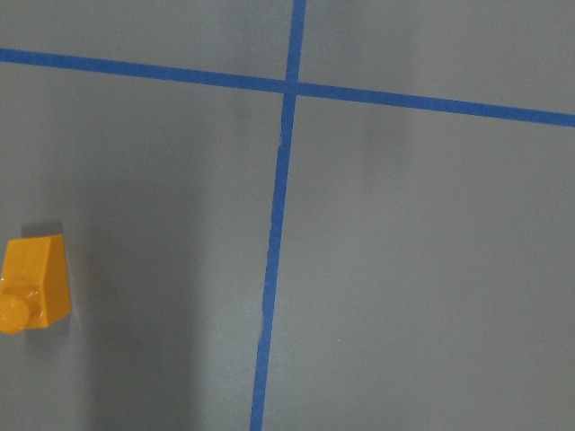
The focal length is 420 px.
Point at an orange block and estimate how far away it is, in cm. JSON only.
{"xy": [34, 294], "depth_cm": 28.7}
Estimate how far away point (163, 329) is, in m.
0.332
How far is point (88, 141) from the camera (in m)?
0.319
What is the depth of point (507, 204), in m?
0.343
